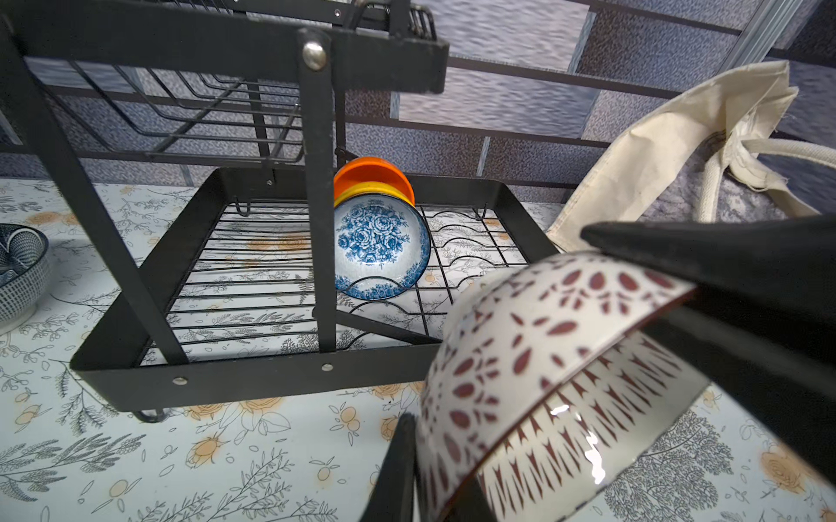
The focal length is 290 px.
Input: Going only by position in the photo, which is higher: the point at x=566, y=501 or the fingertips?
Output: the fingertips
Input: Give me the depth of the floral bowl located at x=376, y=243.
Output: roughly 12.7 inches
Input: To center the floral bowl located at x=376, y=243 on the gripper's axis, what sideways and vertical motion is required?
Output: 2.0 inches to the left, 1.7 inches down
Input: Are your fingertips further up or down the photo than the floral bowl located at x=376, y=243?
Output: down
